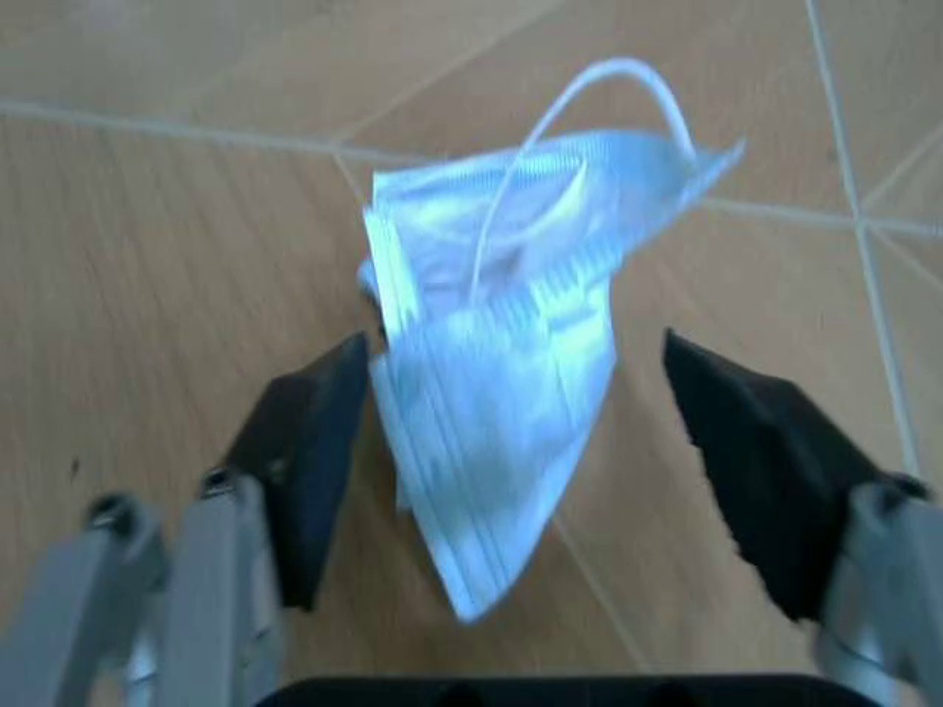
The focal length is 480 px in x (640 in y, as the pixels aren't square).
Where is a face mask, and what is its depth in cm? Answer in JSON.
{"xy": [492, 427], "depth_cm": 12.2}
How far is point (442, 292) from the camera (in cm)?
15.2
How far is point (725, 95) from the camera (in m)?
0.201
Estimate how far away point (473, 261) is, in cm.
15.7
